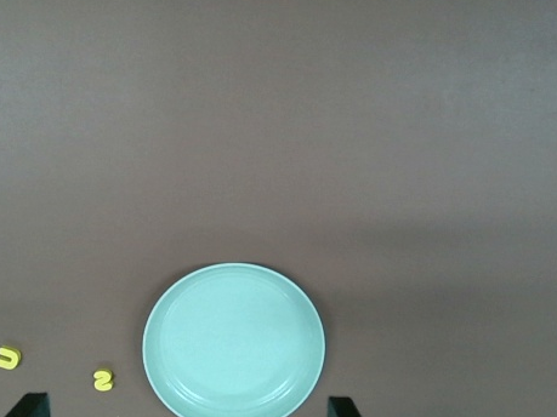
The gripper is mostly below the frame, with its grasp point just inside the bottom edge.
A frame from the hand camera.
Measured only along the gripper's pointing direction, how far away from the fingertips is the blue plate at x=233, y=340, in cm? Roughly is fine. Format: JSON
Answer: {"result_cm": 35}
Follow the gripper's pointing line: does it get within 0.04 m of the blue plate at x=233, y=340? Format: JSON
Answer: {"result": false}
